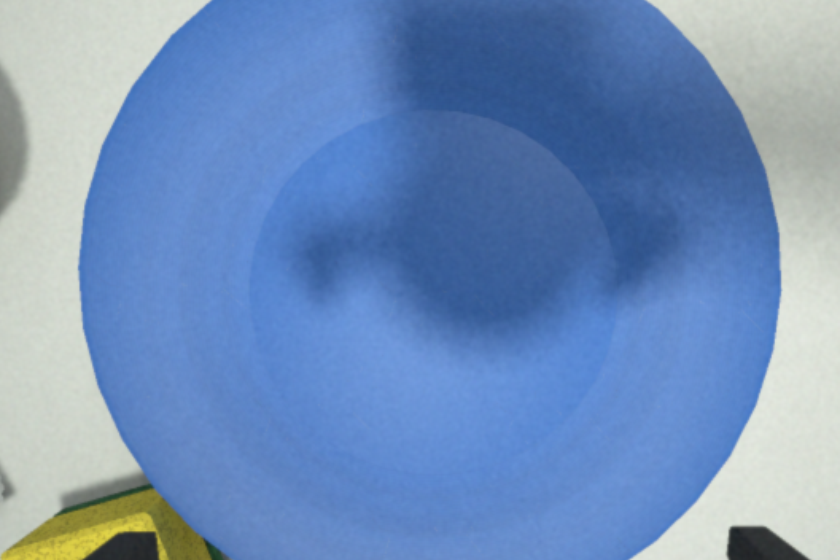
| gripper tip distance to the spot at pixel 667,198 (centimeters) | 14.8 |
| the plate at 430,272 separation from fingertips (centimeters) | 11.7 |
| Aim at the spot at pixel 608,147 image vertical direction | up |
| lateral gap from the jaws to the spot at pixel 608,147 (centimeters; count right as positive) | 6.1 |
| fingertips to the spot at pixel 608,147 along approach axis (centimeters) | 10.8 |
